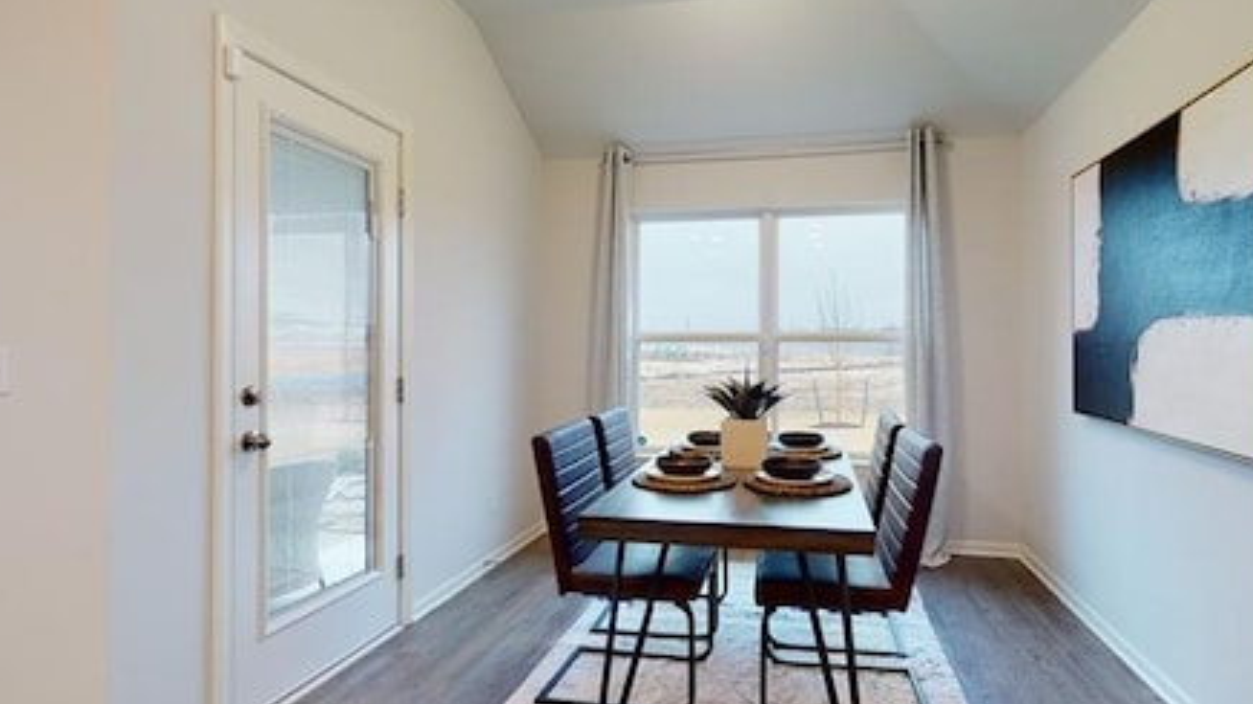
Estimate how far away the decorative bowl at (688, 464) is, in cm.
253.5
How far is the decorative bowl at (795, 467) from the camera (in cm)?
254.9
